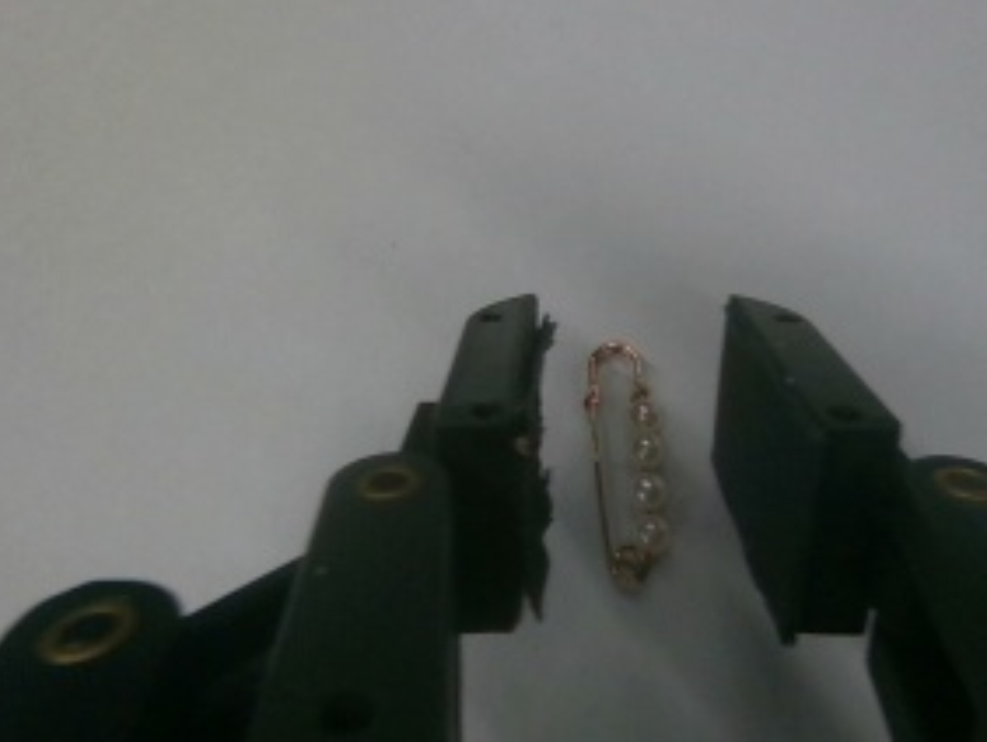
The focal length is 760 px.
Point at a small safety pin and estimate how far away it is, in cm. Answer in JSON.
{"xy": [635, 554], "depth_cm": 11.4}
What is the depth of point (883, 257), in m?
0.14
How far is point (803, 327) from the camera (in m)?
0.09
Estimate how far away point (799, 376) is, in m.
0.08
